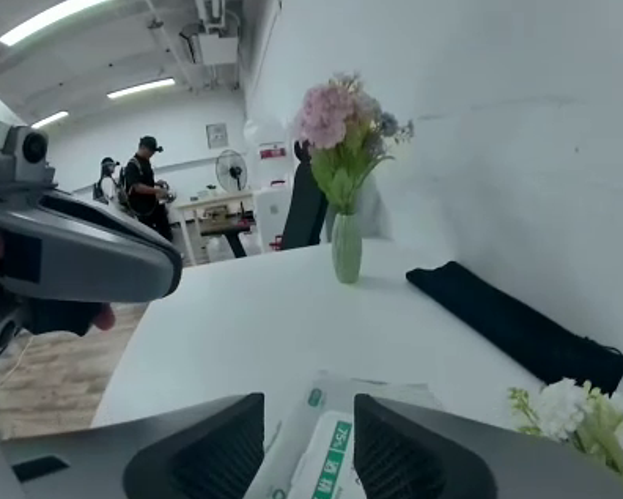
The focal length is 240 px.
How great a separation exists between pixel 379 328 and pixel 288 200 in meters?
1.500

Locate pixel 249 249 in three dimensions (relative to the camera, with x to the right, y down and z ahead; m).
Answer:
(-0.513, -0.006, 1.942)

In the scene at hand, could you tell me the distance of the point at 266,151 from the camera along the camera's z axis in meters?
1.594

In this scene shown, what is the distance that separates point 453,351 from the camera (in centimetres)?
25.3

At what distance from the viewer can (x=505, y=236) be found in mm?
329

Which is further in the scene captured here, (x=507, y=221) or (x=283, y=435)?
(x=507, y=221)

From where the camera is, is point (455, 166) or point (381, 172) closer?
point (455, 166)

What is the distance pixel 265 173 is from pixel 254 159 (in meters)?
0.133

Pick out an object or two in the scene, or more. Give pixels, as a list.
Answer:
- pack (318, 491)

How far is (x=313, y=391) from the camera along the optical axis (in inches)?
7.77

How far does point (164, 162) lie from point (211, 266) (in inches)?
212.56

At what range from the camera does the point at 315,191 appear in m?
0.785

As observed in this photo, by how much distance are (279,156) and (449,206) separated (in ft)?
4.612

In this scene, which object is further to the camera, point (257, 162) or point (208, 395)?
point (257, 162)

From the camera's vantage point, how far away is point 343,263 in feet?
1.402

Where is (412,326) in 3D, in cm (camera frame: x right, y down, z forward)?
(14.5, 10.7, 31.0)

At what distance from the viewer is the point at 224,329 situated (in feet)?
1.080

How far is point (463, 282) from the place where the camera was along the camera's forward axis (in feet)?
1.244
